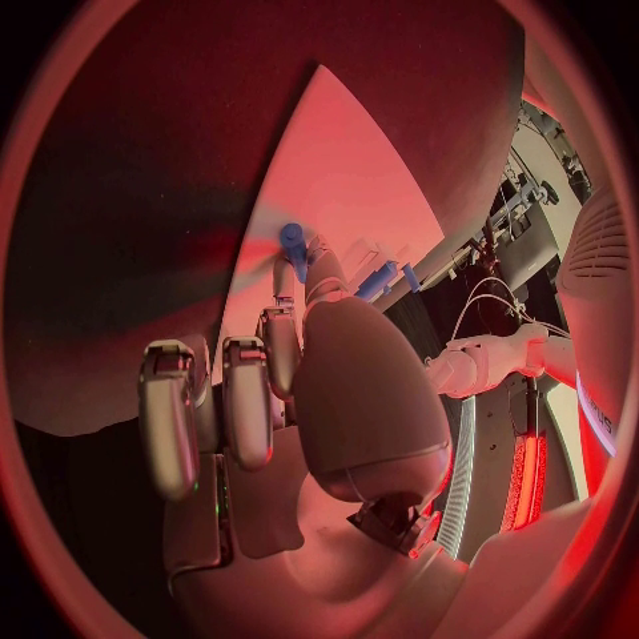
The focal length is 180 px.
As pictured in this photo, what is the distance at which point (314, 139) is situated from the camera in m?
0.068

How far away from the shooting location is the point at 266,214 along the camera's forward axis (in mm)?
92

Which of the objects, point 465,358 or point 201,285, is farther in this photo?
point 465,358

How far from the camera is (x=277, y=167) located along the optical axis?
7.2cm

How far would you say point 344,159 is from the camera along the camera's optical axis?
8.4cm

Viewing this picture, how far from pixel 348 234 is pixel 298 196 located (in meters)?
0.067

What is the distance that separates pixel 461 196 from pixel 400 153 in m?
0.198

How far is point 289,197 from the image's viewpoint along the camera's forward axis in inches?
3.57

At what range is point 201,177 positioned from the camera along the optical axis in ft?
0.195

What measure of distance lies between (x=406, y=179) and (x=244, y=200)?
0.415 feet

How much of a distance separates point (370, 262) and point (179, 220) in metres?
0.173

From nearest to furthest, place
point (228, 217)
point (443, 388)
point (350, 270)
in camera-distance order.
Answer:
1. point (228, 217)
2. point (350, 270)
3. point (443, 388)

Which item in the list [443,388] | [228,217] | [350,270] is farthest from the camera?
[443,388]

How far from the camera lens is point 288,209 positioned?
97 mm

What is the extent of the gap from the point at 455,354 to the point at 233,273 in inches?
17.12

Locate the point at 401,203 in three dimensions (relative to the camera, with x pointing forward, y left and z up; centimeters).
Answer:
(14.4, -8.2, 8.8)

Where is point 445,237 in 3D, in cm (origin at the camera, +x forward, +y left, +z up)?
(32.5, -29.5, 14.7)

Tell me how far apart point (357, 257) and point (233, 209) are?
124 mm

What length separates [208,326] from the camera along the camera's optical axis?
154mm

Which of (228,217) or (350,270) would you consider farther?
(350,270)

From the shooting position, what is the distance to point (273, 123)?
0.187ft

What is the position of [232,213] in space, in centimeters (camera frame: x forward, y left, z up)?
(8.3, 4.4, 4.5)

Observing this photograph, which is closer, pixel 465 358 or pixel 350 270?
pixel 350 270
